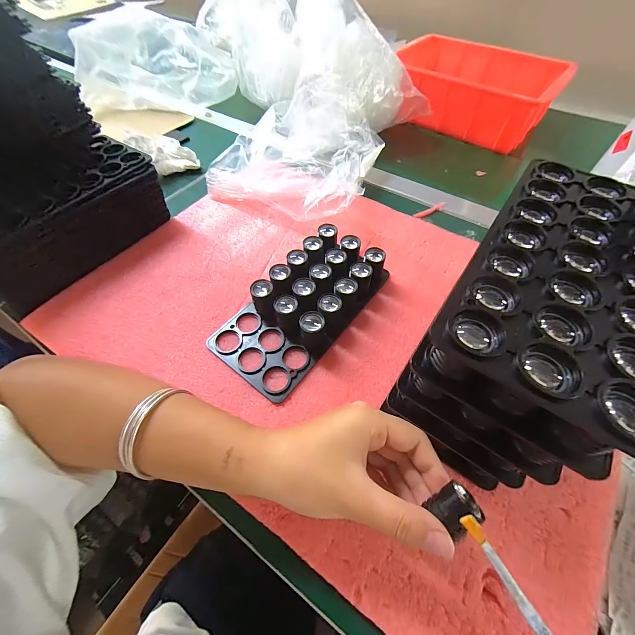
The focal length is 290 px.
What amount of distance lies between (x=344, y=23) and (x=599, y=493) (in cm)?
61.7

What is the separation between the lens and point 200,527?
1.887ft

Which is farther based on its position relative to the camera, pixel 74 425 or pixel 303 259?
pixel 303 259

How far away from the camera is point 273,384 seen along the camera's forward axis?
264mm

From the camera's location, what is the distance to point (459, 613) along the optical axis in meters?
0.18

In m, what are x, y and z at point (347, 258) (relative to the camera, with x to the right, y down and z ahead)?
(0.032, -0.063, 0.310)

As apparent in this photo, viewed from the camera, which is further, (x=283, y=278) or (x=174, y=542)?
(x=174, y=542)

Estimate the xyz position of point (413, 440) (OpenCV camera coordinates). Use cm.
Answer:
(6.3, 8.1, 18.9)

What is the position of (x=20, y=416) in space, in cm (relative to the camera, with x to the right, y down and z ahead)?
(-20.3, 6.8, 19.6)

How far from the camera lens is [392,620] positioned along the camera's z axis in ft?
0.60

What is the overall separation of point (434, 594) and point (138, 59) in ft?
3.32

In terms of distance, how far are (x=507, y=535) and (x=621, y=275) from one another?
0.19 meters

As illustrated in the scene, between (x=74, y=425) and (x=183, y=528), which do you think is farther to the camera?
(x=183, y=528)

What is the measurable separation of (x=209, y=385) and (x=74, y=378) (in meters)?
0.10

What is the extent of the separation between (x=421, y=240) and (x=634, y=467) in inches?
11.27

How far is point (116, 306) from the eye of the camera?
12.26 inches

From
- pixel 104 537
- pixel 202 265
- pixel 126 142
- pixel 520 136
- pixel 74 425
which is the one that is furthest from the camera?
pixel 104 537

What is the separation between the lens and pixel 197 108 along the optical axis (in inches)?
23.46

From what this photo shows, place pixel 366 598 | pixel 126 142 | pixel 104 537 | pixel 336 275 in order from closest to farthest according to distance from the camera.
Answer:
pixel 366 598 < pixel 336 275 < pixel 126 142 < pixel 104 537

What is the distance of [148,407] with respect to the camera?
197 mm

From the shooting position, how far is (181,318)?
0.995ft

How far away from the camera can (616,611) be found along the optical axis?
19.0 centimetres

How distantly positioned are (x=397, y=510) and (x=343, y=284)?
0.20 m
